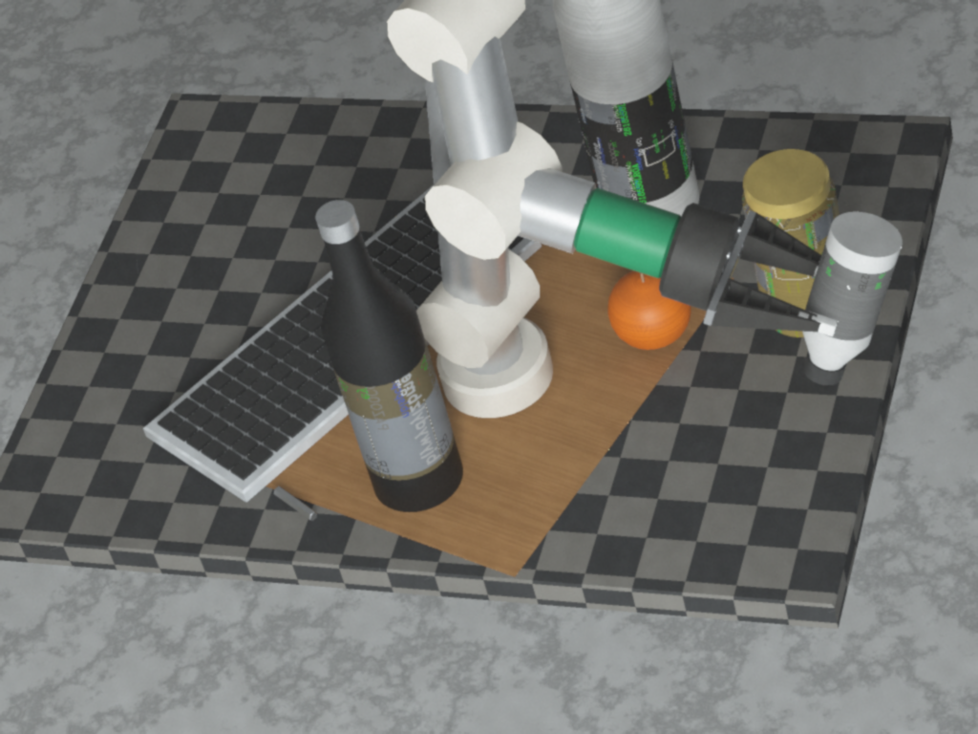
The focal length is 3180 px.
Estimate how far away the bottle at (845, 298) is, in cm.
232.9
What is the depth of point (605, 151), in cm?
269.4
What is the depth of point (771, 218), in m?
2.543
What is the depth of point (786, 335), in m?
2.642
